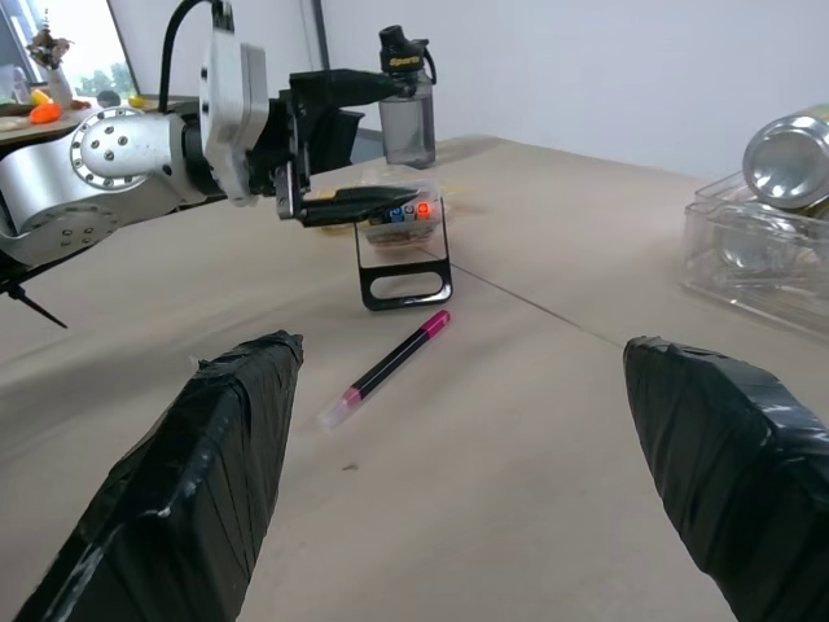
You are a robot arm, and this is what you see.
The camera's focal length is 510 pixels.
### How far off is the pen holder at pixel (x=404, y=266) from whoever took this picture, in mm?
423 millimeters

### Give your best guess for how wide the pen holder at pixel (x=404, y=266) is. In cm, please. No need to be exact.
8 centimeters

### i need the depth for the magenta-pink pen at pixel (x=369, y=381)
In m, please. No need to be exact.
0.34 meters

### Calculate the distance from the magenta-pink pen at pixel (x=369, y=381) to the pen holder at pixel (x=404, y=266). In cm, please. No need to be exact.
12 centimeters

